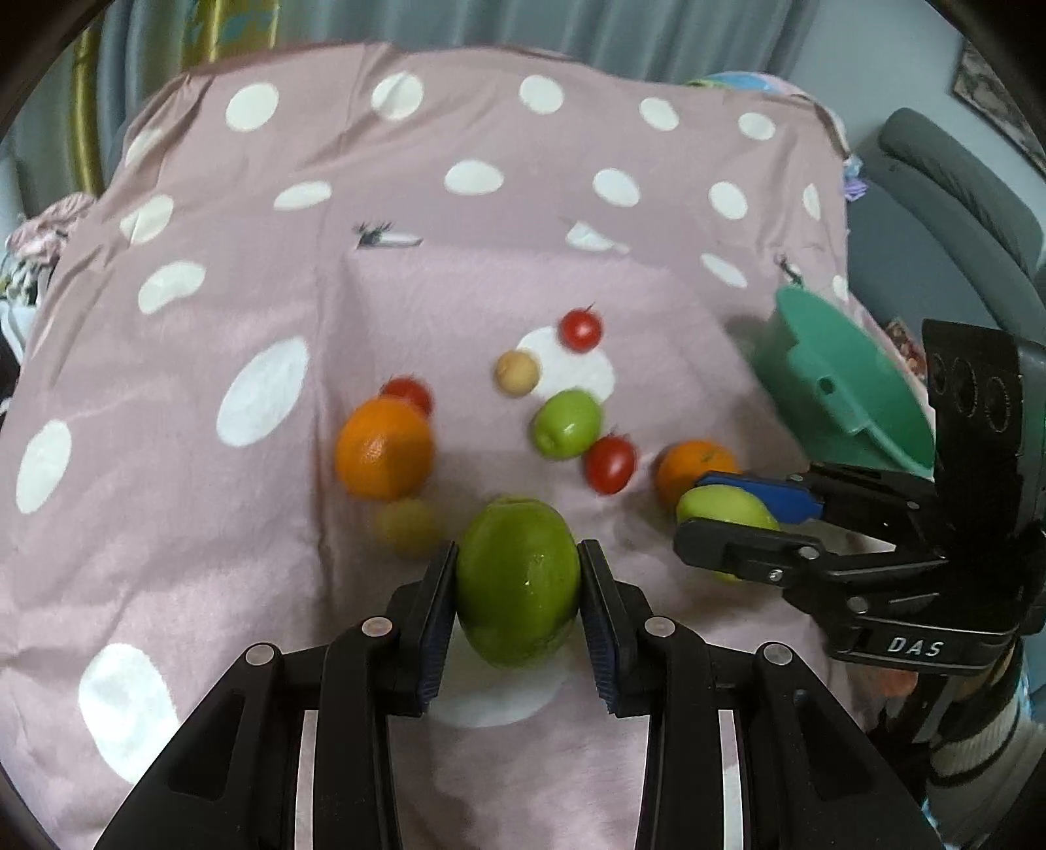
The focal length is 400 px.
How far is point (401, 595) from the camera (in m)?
0.092
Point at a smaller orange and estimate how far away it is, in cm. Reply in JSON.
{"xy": [691, 458], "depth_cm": 19.6}
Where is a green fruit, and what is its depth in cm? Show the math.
Location: (517, 559)
Endpoints: (456, 582), (580, 582)
Size in the image = 580 − 456 = 124 px
True size ≈ 3.3 cm
Depth = focal length × true size ÷ size in the image = 400 × 3.3 ÷ 124 = 10.6 cm
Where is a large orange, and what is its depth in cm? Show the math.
Location: (386, 450)
Endpoints: (385, 397), (385, 500)
Size in the image = 500 − 397 = 103 px
True size ≈ 4.4 cm
Depth = focal length × true size ÷ size in the image = 400 × 4.4 ÷ 103 = 17.1 cm
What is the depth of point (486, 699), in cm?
11.8
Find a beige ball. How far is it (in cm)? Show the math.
Location: (517, 373)
Endpoints: (517, 350), (517, 397)
Size in the image = 397 − 350 = 47 px
True size ≈ 2.7 cm
Depth = focal length × true size ÷ size in the image = 400 × 2.7 ÷ 47 = 23.0 cm
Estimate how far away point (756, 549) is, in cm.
11.5
